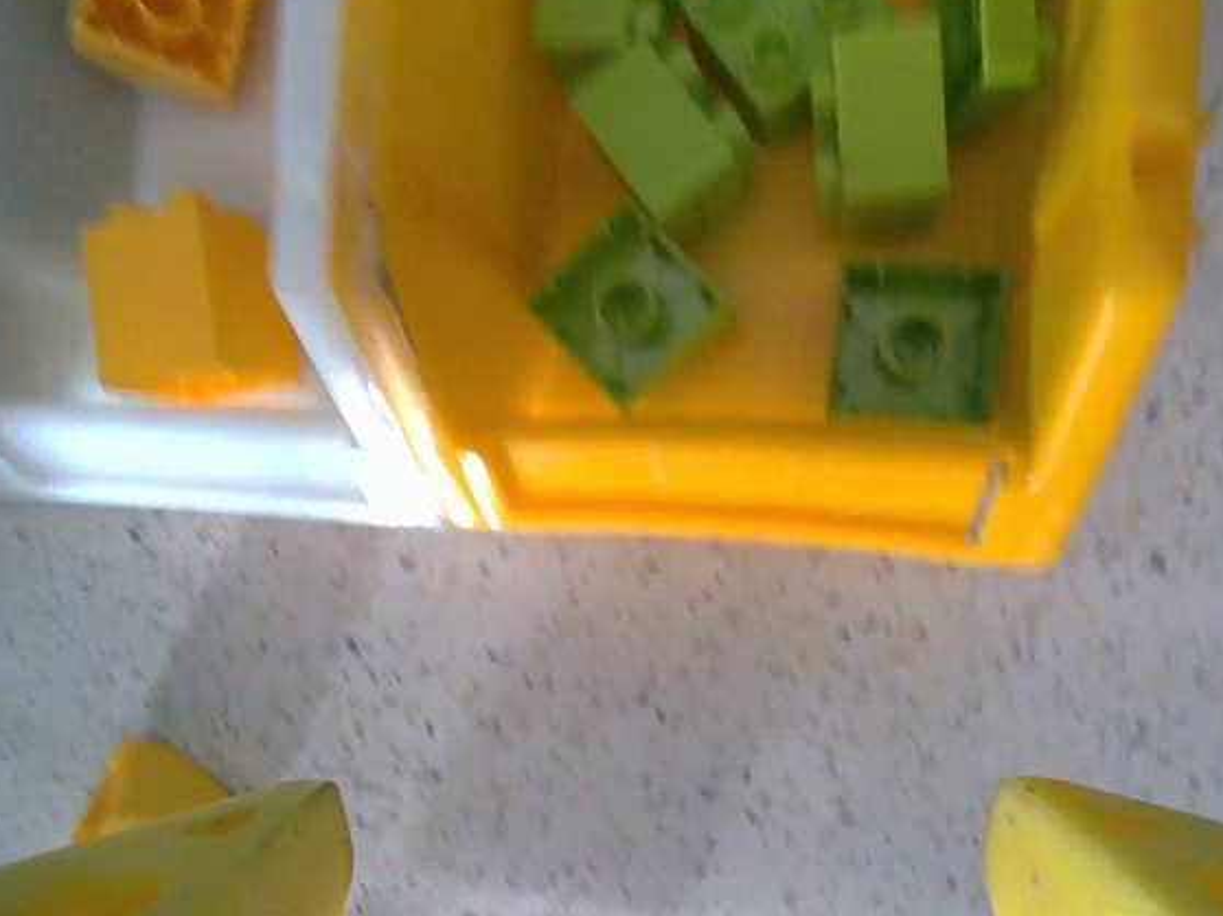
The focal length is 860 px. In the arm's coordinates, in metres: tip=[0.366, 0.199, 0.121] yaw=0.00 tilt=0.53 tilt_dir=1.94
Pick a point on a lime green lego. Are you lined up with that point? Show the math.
Lime green lego: pixel (879, 104)
Spot straight below the gripper: (758, 669)
Offset right in the image ≈ 0.027 m
Offset up in the image ≈ 0.110 m
Image right, in the arm's axes = (cos(yaw), sin(yaw)) = (cos(0.00), sin(0.00)) = (1.000, 0.000)
Image up, in the arm's axes = (-sin(yaw), cos(yaw)) = (0.000, 1.000)
Move = offset right × image right + offset up × image up = 0.027 × (1.000, 0.000) + 0.110 × (0.000, 1.000) = (0.027, 0.110) m
Target = tip + move = (0.366, 0.199) + (0.027, 0.110) = (0.393, 0.309) m
Length of the move = √(0.027² + 0.110²) = 0.113 m
Lined up (within 0.02 m)? 0.113 ≥ 0.02, so no
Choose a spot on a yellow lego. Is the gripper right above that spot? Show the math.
Yellow lego: pixel (158, 27)
Spot straight below the gripper: (758, 669)
Offset right in the image ≈ -0.133 m
Offset up in the image ≈ 0.150 m
Image right, in the arm's axes = (cos(yaw), sin(yaw)) = (cos(0.00), sin(0.00)) = (1.000, 0.000)
Image up, in the arm's axes = (-sin(yaw), cos(yaw)) = (0.000, 1.000)
Move = offset right × image right + offset up × image up = -0.133 × (1.000, 0.000) + 0.150 × (0.000, 1.000) = (-0.133, 0.150) m
Target = tip + move = (0.366, 0.199) + (-0.133, 0.150) = (0.233, 0.349) m
Length of the move = √((-0.133)² + 0.150²) = 0.200 m
Lined up (within 0.02 m)? 0.200 ≥ 0.02, so no
